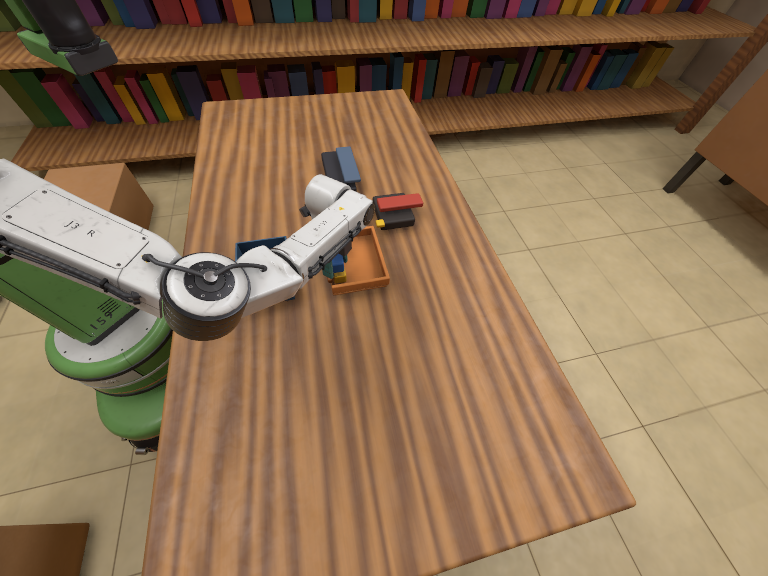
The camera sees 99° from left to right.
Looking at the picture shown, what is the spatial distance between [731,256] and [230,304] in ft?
9.821

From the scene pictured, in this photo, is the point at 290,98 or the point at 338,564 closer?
the point at 338,564

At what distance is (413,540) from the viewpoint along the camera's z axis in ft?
1.908

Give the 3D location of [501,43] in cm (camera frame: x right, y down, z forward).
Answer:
(73.2, -152.4, 202.8)

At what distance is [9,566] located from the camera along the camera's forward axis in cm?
89.2

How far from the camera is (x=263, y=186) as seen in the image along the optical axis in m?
1.101

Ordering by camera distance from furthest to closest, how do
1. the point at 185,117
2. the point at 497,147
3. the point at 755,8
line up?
the point at 755,8 → the point at 497,147 → the point at 185,117

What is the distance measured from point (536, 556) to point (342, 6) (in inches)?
119.00

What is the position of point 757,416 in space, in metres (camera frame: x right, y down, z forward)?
(1.752, 0.603, 1.527)

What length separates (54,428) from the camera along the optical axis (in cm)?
135.3

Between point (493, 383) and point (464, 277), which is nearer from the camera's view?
point (493, 383)

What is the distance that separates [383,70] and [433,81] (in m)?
0.433

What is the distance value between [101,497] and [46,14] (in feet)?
5.157

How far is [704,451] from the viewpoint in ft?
4.683

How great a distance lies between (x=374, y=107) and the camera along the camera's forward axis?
143.4 cm

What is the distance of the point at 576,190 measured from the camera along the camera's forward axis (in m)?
2.422

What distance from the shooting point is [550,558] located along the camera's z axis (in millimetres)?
1192

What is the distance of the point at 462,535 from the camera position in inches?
23.19

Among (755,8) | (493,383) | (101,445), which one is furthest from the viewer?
(755,8)

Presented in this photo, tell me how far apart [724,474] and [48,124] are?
422.7 centimetres

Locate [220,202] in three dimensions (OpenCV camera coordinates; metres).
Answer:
(-0.526, -0.275, 1.047)

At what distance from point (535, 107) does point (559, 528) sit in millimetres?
2995

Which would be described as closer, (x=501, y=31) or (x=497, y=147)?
(x=501, y=31)
